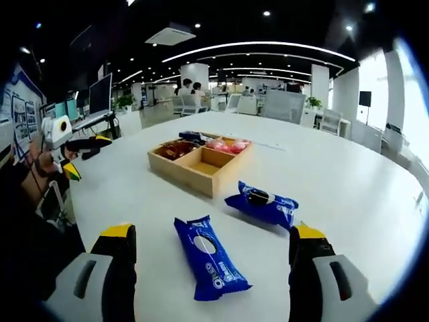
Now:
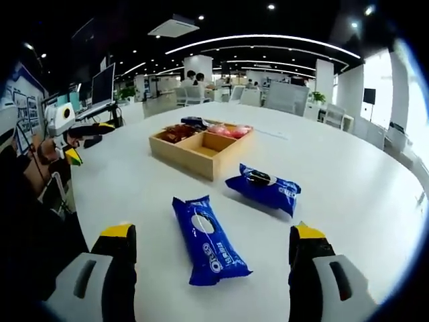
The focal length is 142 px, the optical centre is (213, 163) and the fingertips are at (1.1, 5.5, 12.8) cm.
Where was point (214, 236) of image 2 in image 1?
[216, 255]
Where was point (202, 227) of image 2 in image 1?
[205, 248]
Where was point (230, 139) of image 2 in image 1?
[228, 155]
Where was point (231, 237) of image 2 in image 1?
[232, 255]
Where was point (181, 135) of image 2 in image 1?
[180, 152]
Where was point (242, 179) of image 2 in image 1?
[242, 198]
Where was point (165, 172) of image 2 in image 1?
[164, 189]
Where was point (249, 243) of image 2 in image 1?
[249, 259]
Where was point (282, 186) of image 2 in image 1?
[280, 204]
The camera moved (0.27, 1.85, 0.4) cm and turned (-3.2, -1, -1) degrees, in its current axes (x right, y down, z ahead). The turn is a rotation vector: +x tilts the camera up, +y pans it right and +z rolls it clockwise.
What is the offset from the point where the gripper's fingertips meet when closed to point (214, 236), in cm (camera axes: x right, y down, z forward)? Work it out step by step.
Same point in image 1: (216, 255)
Lens distortion: too large to triangulate
Estimated depth ~ 12.6 cm
Right of the camera ~ 0.2 cm
Down from the camera ~ 7.1 cm
From the fingertips = (right, down, depth) - fingertips = (0.2, 7.1, 12.6) - (1.1, 5.5, 12.8) = (-0.9, 1.6, -0.2) cm
Would closing now pinch that exact spot? maybe
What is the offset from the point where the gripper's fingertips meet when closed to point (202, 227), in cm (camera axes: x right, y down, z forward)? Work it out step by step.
Same point in image 1: (205, 248)
Lens distortion: too large to triangulate
Estimated depth ~ 13.3 cm
Right of the camera ~ -1.1 cm
Down from the camera ~ 6.5 cm
From the fingertips = (right, down, depth) - fingertips = (-1.1, 6.5, 13.3) - (1.1, 5.5, 12.8) = (-2.2, 1.0, 0.5) cm
Would closing now pinch that exact spot? maybe
